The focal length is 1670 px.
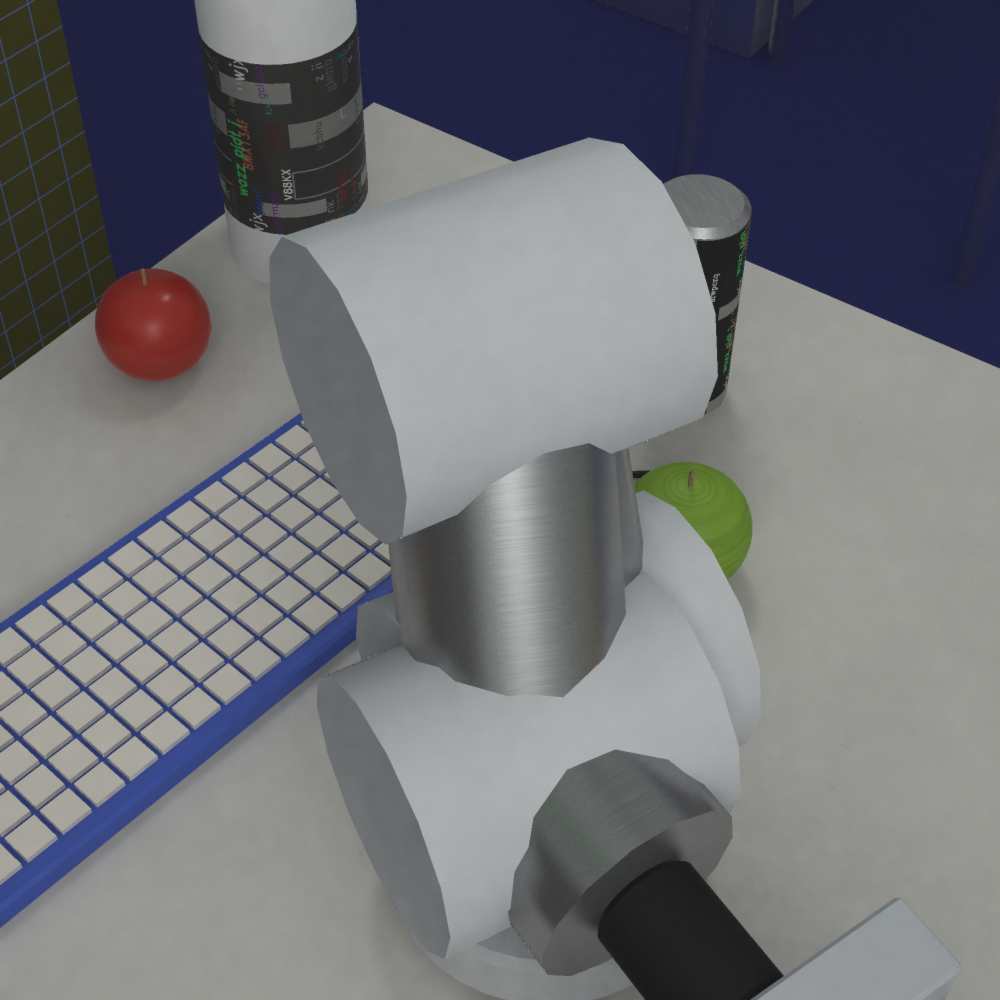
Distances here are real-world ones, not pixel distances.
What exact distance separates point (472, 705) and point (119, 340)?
0.43m

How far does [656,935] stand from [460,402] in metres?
0.19

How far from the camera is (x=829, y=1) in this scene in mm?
2569

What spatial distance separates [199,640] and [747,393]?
13.56 inches

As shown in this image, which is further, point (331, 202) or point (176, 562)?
point (331, 202)

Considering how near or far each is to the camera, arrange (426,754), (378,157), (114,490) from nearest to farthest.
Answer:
(426,754) < (114,490) < (378,157)

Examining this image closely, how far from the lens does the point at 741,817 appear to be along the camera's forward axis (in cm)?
76.1

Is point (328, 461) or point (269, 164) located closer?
point (328, 461)

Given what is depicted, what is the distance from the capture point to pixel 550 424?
542 millimetres

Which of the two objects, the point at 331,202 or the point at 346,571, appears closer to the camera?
the point at 346,571

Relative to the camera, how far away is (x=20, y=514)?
0.89 metres

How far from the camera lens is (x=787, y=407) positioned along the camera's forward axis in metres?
0.94

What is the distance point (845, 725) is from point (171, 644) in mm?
325

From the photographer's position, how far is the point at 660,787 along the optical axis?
0.56 metres

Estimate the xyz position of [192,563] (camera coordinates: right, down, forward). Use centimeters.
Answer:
(-15.5, 3.2, 84.1)

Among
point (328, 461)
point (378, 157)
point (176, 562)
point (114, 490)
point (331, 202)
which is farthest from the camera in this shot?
point (378, 157)

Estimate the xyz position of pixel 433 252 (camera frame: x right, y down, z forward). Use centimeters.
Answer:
(-2.1, -7.8, 52.8)

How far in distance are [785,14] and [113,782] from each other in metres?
1.92

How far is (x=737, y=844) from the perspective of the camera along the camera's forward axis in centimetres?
75.1

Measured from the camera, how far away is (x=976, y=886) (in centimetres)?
73.7

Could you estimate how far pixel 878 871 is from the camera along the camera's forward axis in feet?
2.44

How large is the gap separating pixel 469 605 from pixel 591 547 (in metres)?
0.05

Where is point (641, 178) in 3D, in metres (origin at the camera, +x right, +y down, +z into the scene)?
(0.047, -0.107, 0.555)
